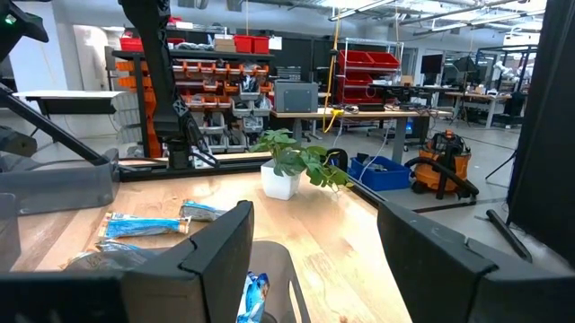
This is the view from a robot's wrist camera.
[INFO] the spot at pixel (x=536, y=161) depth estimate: 1.915 meters
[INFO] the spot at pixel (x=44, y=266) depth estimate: 0.370 meters
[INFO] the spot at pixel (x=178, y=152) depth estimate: 0.682 meters
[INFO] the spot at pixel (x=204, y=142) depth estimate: 0.737 meters
